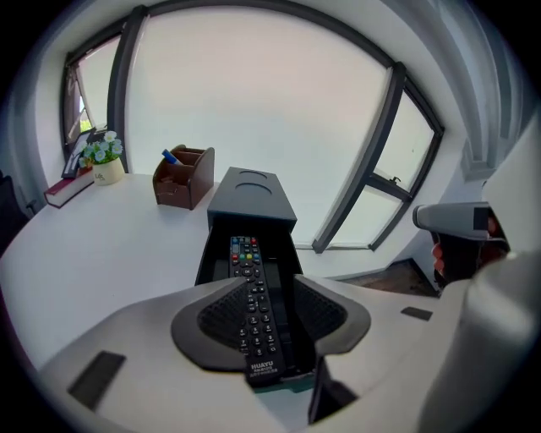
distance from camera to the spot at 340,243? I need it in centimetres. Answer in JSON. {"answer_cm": 131.2}
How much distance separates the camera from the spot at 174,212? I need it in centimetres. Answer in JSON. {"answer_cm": 24.8}
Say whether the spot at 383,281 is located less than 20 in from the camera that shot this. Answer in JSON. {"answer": false}
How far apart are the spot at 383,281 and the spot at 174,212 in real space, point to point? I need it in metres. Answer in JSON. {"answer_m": 2.013}
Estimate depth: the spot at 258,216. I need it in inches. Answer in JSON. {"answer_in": 7.8}
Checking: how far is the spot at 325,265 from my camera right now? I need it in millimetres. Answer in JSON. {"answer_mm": 1091}
